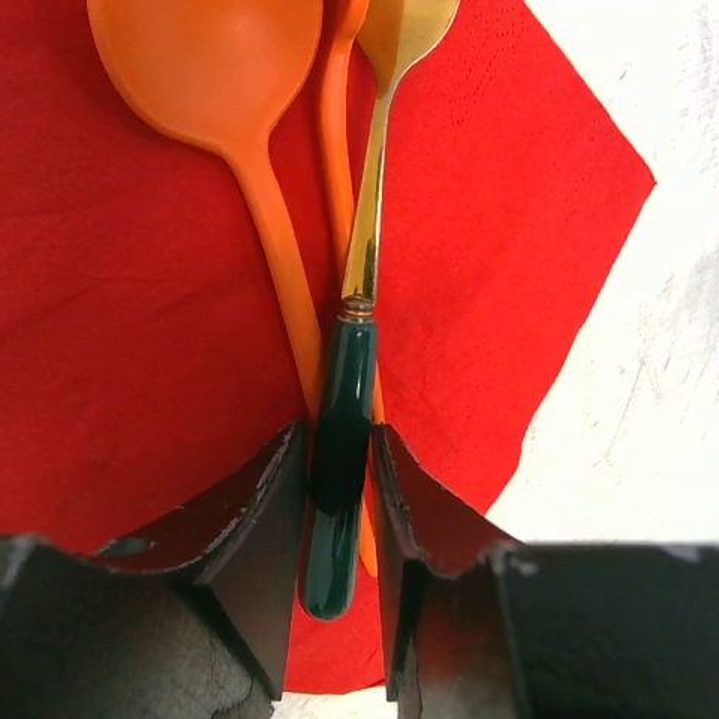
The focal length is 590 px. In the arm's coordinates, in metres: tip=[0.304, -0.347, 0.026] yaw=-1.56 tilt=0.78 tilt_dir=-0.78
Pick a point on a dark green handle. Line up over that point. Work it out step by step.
Dark green handle: at (339, 435)
Going straight down, the gripper lands at: (341, 433)
Offset right in the image: about -0.006 m
Offset up in the image: about 0.006 m
Image right, in the arm's axes = (cos(yaw), sin(yaw)) = (cos(-1.56), sin(-1.56)) = (0.011, -1.000)
Image up, in the arm's axes = (-sin(yaw), cos(yaw)) = (1.000, 0.011)
Move = offset right * image right + offset up * image up = -0.006 * (0.011, -1.000) + 0.006 * (1.000, 0.011) = (0.006, 0.006) m
New position = tip + move = (0.304, -0.347) + (0.006, 0.006) = (0.310, -0.341) m
Length of the move = sqrt(0.006^2 + 0.006^2) = 0.008 m
Lined up before the move (within 0.02 m)? 0.008 < 0.02, so yes
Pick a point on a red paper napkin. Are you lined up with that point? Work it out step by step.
Red paper napkin: at (65, 300)
Going straight down, the gripper lands at: (341, 433)
Offset right in the image: about -0.057 m
Offset up in the image: about 0.043 m
Image right, in the arm's axes = (cos(yaw), sin(yaw)) = (cos(-1.56), sin(-1.56)) = (0.011, -1.000)
Image up, in the arm's axes = (-sin(yaw), cos(yaw)) = (1.000, 0.011)
Move = offset right * image right + offset up * image up = -0.057 * (0.011, -1.000) + 0.043 * (1.000, 0.011) = (0.042, 0.057) m
New position = tip + move = (0.304, -0.347) + (0.042, 0.057) = (0.346, -0.290) m
Length of the move = sqrt(0.042^2 + 0.057^2) = 0.071 m
Lined up (within 0.02 m)? 0.071 >= 0.02, so no
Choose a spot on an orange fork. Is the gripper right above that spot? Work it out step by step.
Orange fork: at (334, 105)
Going straight down, the gripper lands at: (341, 433)
Offset right in the image: about -0.003 m
Offset up in the image: about 0.076 m
Image right, in the arm's axes = (cos(yaw), sin(yaw)) = (cos(-1.56), sin(-1.56)) = (0.011, -1.000)
Image up, in the arm's axes = (-sin(yaw), cos(yaw)) = (1.000, 0.011)
Move = offset right * image right + offset up * image up = -0.003 * (0.011, -1.000) + 0.076 * (1.000, 0.011) = (0.076, 0.004) m
New position = tip + move = (0.304, -0.347) + (0.076, 0.004) = (0.380, -0.343) m
Length of the move = sqrt(0.076^2 + 0.004^2) = 0.076 m
Lined up (within 0.02 m)? 0.076 >= 0.02, so no
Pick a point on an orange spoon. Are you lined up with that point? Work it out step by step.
Orange spoon: at (207, 60)
Going straight down, the gripper lands at: (341, 433)
Offset right in the image: about -0.029 m
Offset up in the image: about 0.082 m
Image right, in the arm's axes = (cos(yaw), sin(yaw)) = (cos(-1.56), sin(-1.56)) = (0.011, -1.000)
Image up, in the arm's axes = (-sin(yaw), cos(yaw)) = (1.000, 0.011)
Move = offset right * image right + offset up * image up = -0.029 * (0.011, -1.000) + 0.082 * (1.000, 0.011) = (0.082, 0.030) m
New position = tip + move = (0.304, -0.347) + (0.082, 0.030) = (0.386, -0.317) m
Length of the move = sqrt(0.082^2 + 0.030^2) = 0.087 m
Lined up (within 0.02 m)? 0.087 >= 0.02, so no
